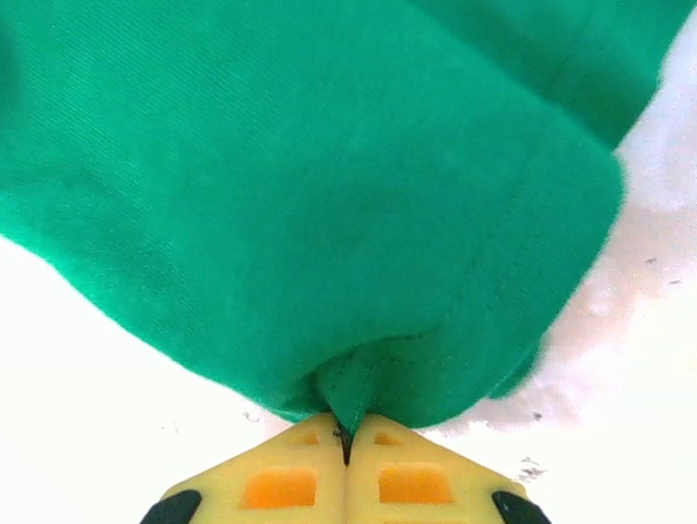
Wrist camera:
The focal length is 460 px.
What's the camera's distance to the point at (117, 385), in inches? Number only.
4.4
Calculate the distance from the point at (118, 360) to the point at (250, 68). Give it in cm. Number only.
7.4
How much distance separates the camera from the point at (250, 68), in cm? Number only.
8.6
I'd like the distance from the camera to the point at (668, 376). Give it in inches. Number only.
4.4
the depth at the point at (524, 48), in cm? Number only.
9.6
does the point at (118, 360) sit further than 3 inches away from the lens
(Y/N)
Y
